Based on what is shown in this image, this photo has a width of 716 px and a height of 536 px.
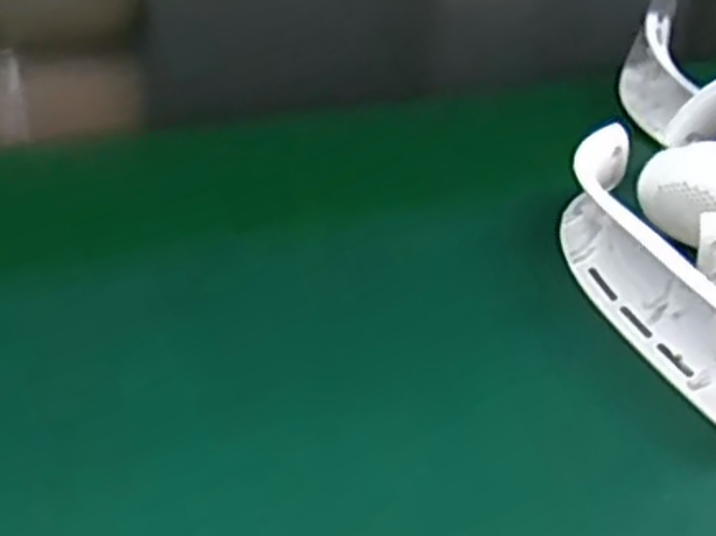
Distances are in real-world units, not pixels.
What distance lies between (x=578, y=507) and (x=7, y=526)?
0.225 m

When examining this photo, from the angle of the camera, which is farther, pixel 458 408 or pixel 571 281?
pixel 571 281

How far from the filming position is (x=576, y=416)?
1.385 feet

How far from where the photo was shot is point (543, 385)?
17.21 inches

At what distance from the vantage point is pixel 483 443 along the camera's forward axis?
1.370 feet

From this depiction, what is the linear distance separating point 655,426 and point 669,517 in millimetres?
48

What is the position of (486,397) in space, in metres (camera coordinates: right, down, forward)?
(0.059, 0.059, 0.438)

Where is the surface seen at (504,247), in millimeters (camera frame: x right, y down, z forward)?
(82, -12, 536)

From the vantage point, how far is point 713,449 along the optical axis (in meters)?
0.398

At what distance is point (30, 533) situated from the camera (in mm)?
380

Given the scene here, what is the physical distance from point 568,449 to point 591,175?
146 millimetres

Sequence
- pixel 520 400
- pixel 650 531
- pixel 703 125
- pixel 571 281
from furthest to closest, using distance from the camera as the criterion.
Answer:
1. pixel 703 125
2. pixel 571 281
3. pixel 520 400
4. pixel 650 531

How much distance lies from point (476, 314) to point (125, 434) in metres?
0.177

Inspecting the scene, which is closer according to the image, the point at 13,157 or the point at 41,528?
the point at 41,528

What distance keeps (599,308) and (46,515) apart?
266 millimetres

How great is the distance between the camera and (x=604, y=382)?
17.11 inches

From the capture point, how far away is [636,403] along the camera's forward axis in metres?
0.423

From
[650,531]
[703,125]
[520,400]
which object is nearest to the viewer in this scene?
[650,531]

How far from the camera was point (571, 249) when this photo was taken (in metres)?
0.494

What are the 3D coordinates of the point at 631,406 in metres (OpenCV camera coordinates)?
(0.121, 0.062, 0.422)

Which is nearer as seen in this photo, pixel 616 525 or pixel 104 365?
pixel 616 525

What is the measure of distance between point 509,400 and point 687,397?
0.078 metres

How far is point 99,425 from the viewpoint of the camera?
420 mm
